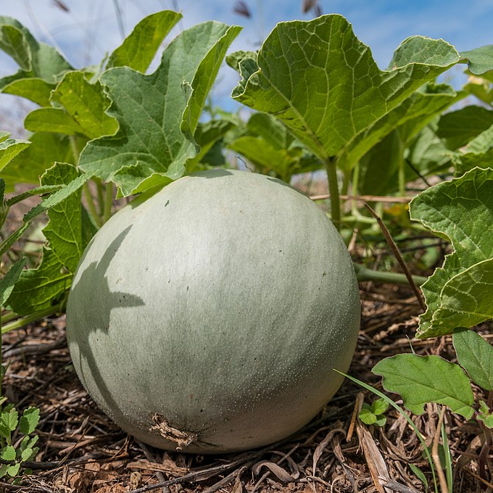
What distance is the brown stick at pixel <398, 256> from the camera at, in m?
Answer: 0.519
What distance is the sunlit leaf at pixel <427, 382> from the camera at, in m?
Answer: 0.402
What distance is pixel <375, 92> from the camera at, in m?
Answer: 0.507
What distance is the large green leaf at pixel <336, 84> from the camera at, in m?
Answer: 0.506
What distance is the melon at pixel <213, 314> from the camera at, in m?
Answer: 0.415
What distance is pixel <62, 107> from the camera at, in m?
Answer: 0.593
